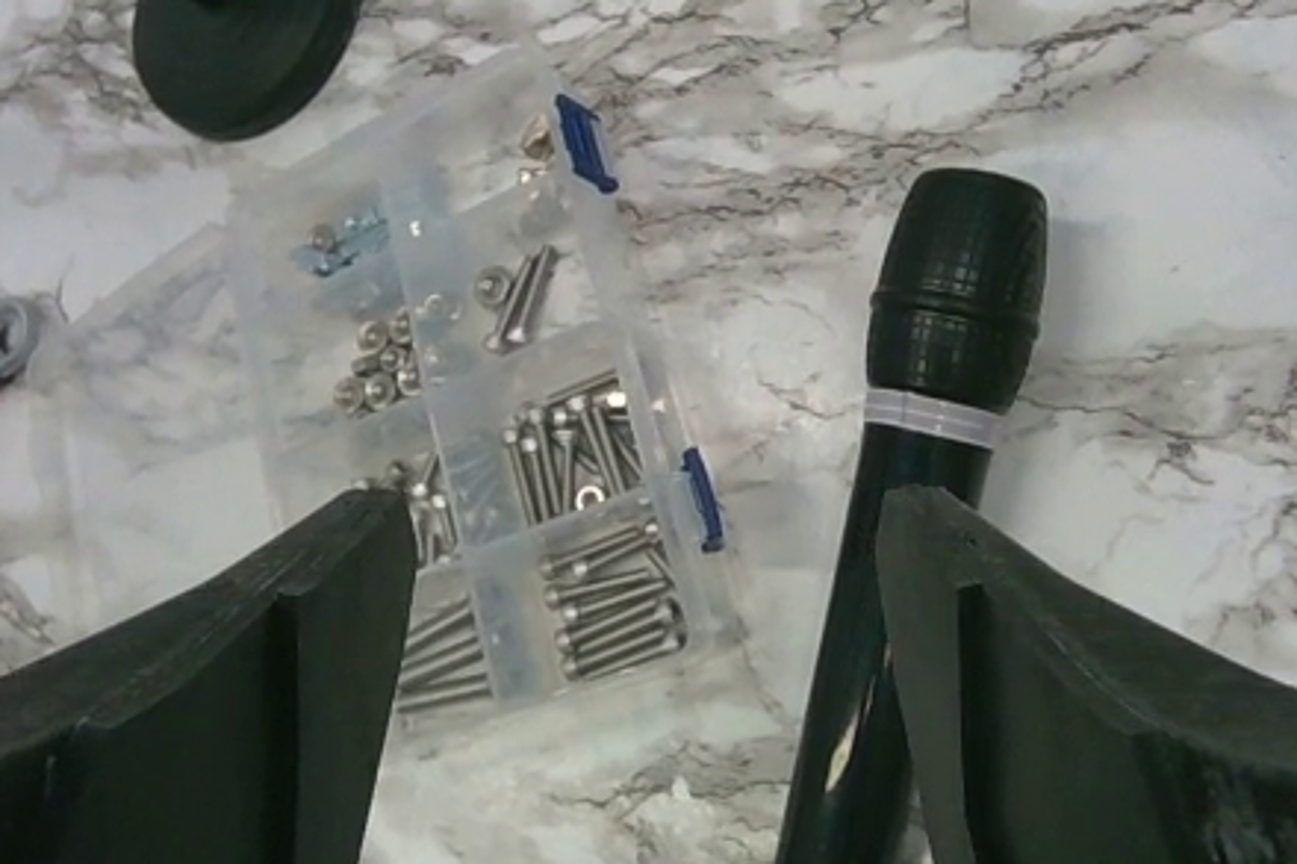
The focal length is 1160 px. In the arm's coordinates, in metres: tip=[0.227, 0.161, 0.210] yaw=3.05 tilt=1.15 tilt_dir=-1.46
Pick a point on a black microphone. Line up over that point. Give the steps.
Black microphone: pixel (962, 272)
Going straight down, the gripper lands at: (955, 583)
Offset right in the picture ≈ 0.015 m
Offset up in the picture ≈ 0.077 m
Picture right, in the arm's axes = (cos(yaw), sin(yaw)) = (cos(3.05), sin(3.05)) = (-0.996, 0.091)
Picture up, in the arm's axes = (-sin(yaw), cos(yaw)) = (-0.091, -0.996)
Move = offset right × picture right + offset up × picture up = 0.015 × (-0.996, 0.091) + 0.077 × (-0.091, -0.996) = (-0.022, -0.075) m
Target = tip + move = (0.227, 0.161) + (-0.022, -0.075) = (0.205, 0.086) m
Length of the move = √((-0.022)² + (-0.075)²) = 0.078 m
Lined up before moving (within 0.02 m)? 0.078 ≥ 0.02, so no
